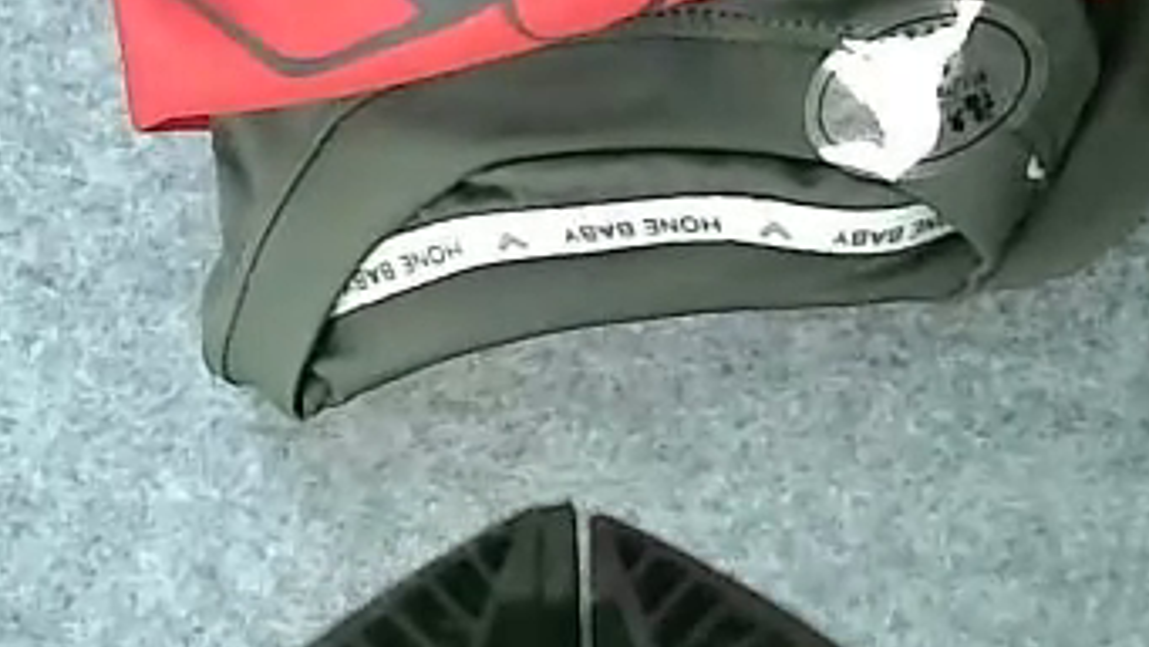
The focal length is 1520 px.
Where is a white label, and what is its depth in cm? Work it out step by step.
Pixel: (459, 244)
Edge pixels: (354, 271), (926, 207)
Apparent size = √((926 − 354)² + (271 − 207)²) = 576 px
Real size ≈ 9.7 cm
Distance = focal length × real size / apparent size = 1520 × 9.7 / 576 = 25.6 cm
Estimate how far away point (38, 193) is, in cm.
30.7
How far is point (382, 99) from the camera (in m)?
0.247
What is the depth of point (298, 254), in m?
0.262
